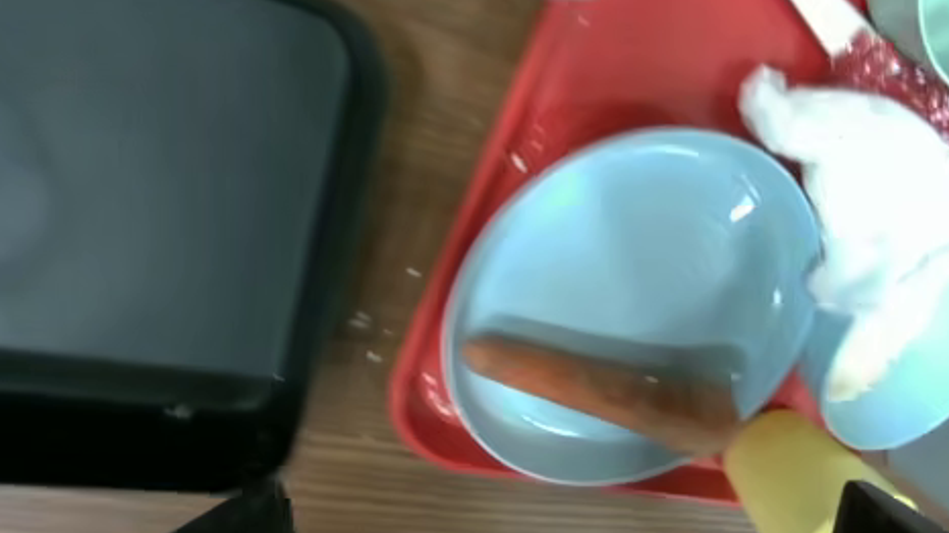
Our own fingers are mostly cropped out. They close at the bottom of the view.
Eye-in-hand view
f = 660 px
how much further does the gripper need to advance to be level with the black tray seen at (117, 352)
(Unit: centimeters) 14.0cm
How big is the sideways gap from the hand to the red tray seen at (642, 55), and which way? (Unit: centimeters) right by 2.9cm
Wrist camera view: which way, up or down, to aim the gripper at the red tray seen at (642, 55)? up
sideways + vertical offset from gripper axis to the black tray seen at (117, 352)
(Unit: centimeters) left by 17.1cm, then down by 6.2cm
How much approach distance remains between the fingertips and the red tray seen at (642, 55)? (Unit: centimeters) 20.4cm
